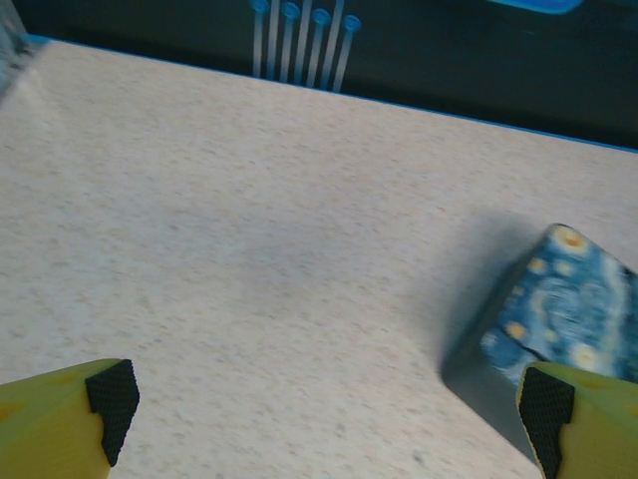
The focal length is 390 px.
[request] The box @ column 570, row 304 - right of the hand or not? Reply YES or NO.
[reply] YES
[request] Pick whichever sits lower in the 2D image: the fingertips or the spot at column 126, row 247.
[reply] The fingertips are lower in the 2D image.
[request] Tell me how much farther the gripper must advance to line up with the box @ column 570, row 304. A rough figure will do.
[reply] That'd be 19 centimetres.
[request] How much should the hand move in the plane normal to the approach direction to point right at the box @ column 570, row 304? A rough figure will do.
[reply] Move 20 centimetres right and 11 centimetres down.
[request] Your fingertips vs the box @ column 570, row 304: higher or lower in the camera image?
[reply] In the camera image, the fingertips appear lower than the box @ column 570, row 304.
